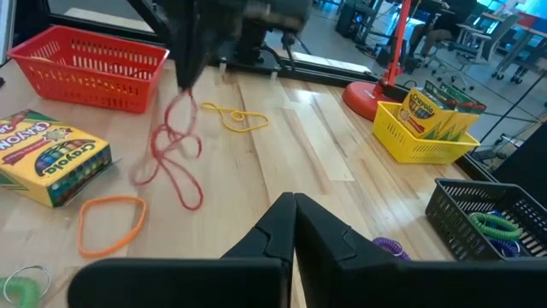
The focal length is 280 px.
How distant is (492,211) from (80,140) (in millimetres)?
529

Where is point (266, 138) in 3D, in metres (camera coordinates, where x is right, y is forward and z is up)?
(-0.007, 0.410, 0.025)

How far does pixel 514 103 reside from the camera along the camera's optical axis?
3606 millimetres

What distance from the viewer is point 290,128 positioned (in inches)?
17.62

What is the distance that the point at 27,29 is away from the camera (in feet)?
1.432

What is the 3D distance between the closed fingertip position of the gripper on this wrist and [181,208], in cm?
19.8

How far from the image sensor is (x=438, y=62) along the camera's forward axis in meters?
3.715

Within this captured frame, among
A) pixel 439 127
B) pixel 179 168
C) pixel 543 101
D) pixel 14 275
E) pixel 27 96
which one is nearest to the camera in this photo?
pixel 14 275

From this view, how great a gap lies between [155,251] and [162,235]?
1.7cm

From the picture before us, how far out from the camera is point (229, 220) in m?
0.281

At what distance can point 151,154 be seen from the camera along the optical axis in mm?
321

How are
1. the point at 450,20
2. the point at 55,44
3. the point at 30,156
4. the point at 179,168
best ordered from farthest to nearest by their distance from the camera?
the point at 450,20, the point at 55,44, the point at 179,168, the point at 30,156

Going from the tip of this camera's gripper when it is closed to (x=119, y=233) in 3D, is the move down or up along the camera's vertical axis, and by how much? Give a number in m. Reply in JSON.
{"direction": "down", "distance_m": 0.050}

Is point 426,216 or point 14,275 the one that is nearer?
point 14,275

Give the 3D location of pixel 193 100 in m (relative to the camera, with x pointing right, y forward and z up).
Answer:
(-0.121, 0.433, 0.086)

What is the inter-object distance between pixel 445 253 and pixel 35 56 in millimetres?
554

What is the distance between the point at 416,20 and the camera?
346.7 cm

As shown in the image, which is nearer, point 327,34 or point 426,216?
point 426,216

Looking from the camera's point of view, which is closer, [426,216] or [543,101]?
[426,216]

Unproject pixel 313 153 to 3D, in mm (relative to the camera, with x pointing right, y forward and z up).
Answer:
(62, 411, 3)

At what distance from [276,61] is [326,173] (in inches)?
12.50

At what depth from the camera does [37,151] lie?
0.247m

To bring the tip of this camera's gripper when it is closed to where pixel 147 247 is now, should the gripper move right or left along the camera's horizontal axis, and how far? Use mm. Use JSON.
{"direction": "left", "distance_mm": 116}

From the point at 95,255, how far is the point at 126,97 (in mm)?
205

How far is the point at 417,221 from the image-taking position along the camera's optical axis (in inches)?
14.05

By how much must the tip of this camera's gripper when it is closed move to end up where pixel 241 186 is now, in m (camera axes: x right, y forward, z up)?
(-0.045, 0.212, -0.017)

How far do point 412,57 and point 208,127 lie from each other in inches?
153.65
